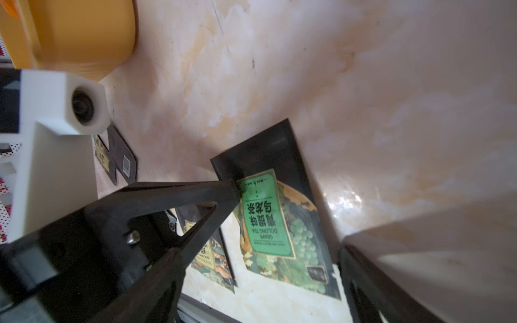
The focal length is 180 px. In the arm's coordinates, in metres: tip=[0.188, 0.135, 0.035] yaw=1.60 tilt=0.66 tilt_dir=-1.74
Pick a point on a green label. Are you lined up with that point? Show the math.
Green label: at (268, 218)
Where the gripper would land if lowered straight down: (288, 230)
Gap right in the image ≈ -0.015 m
Gap up in the image ≈ 0.002 m
Image right, in the arm's axes = (cos(yaw), sin(yaw)) = (cos(1.60), sin(1.60)) = (-0.029, 1.000)
Image up, in the arm's axes = (-sin(yaw), cos(yaw)) = (-1.000, -0.029)
Move = gap right × image right + gap up × image up = -0.015 × (-0.029, 1.000) + 0.002 × (-1.000, -0.029) = (-0.002, -0.015) m
Goal = tip + move = (0.188, 0.135) + (-0.002, -0.015) = (0.186, 0.120) m
Length of the move = √((-0.002)² + (-0.015)²) = 0.015 m
Lined up (within 0.02 m)? 0.015 < 0.02, so yes
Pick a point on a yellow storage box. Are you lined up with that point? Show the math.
Yellow storage box: at (83, 34)
Where the gripper would land if lowered straight down: (288, 230)
Gap right in the image ≈ -0.145 m
Gap up in the image ≈ 0.115 m
Image right, in the arm's axes = (cos(yaw), sin(yaw)) = (cos(1.60), sin(1.60)) = (-0.029, 1.000)
Image up, in the arm's axes = (-sin(yaw), cos(yaw)) = (-1.000, -0.029)
Move = gap right × image right + gap up × image up = -0.145 × (-0.029, 1.000) + 0.115 × (-1.000, -0.029) = (-0.111, -0.148) m
Goal = tip + move = (0.188, 0.135) + (-0.111, -0.148) = (0.077, -0.013) m
Length of the move = √((-0.111)² + (-0.148)²) = 0.185 m
Lined up (within 0.02 m)? 0.185 ≥ 0.02, so no
